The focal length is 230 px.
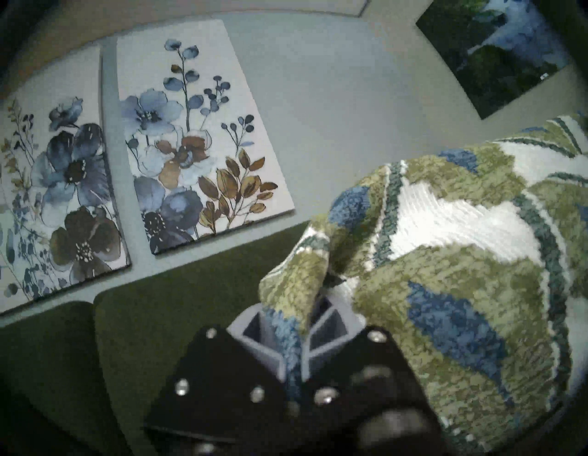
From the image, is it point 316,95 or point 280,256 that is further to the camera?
point 316,95

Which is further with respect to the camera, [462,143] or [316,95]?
[462,143]

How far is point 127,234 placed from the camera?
0.805 metres

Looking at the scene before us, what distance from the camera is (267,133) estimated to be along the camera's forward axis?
1.037 metres

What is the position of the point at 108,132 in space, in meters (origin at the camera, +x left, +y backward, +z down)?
(0.814, -0.852, -0.420)

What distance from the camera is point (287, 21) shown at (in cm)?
130.3

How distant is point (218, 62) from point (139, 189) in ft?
2.486

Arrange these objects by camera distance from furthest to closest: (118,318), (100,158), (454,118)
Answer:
(454,118) → (100,158) → (118,318)

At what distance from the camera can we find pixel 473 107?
114.7 centimetres

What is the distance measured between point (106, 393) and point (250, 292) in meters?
0.399

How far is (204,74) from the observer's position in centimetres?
100.1

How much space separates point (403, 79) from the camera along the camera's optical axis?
4.910 ft

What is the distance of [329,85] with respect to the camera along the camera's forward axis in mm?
1257

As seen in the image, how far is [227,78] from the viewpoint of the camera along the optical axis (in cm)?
103.3

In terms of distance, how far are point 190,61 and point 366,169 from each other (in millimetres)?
1068

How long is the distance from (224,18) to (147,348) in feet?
5.663

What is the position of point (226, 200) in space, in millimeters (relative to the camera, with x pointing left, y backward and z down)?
(274, -920, -112)

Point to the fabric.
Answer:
(445, 254)
